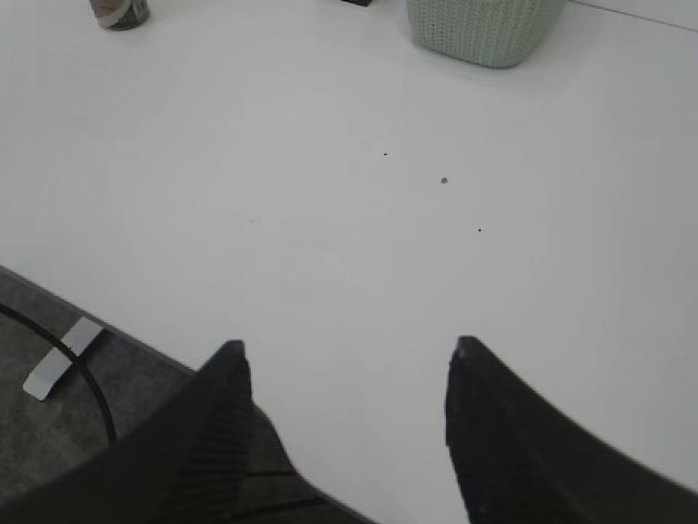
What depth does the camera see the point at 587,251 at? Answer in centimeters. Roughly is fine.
41 cm.
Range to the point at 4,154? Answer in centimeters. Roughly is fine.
49 cm.
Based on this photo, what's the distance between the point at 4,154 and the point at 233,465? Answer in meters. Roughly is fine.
0.49 m.
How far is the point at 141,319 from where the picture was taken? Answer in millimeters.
379 mm.
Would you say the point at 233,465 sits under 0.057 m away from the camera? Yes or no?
No.
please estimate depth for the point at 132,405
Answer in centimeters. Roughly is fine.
111 cm.
